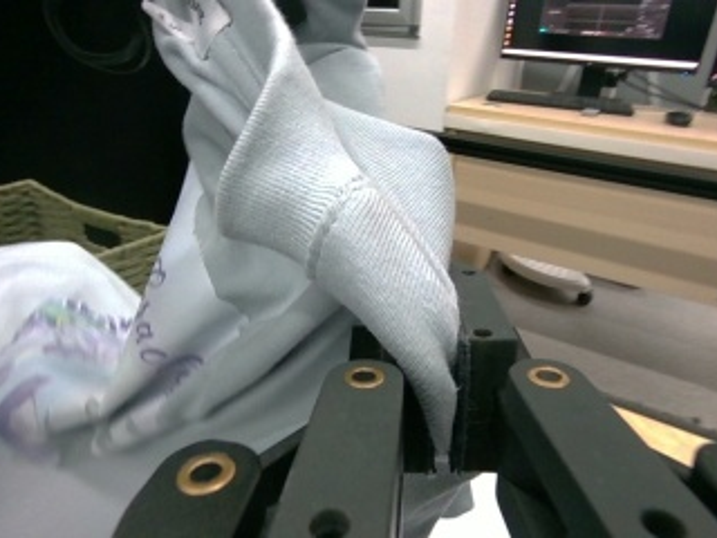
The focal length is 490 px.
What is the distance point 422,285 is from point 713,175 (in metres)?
1.063

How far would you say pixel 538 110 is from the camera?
4.351 ft

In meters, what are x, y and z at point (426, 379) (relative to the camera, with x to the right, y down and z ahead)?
(0.011, 0.018, 0.079)

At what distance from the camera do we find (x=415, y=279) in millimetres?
80

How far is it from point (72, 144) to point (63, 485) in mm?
1305

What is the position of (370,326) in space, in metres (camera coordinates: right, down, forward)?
(0.002, 0.009, 0.080)

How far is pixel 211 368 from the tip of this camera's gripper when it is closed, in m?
0.051

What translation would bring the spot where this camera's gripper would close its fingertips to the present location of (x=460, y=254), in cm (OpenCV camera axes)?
(35.4, -5.9, 162.7)

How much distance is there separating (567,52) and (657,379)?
1.019 metres

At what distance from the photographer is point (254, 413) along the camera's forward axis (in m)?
0.115

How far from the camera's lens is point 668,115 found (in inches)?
48.48

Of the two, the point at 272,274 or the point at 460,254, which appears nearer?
the point at 272,274

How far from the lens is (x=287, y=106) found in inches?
3.26

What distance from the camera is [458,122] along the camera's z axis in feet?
4.454

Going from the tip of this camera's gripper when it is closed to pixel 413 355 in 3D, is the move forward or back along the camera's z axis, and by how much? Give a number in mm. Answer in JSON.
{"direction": "back", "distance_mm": 33}

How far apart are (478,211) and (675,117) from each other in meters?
0.565

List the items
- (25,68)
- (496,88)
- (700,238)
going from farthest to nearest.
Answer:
(496,88) > (25,68) > (700,238)

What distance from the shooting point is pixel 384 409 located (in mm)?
64

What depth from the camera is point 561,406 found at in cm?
6.3

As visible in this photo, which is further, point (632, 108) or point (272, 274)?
point (632, 108)

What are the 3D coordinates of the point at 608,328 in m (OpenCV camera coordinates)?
(0.860, 0.204, 1.622)

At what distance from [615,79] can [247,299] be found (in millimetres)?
1767

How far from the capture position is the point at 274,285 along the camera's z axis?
0.339ft

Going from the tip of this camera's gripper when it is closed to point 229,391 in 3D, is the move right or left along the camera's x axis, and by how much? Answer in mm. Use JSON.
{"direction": "left", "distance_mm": 44}

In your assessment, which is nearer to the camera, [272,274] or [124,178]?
[272,274]

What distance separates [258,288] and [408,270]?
1.60 inches

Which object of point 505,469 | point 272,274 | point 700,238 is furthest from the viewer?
point 700,238
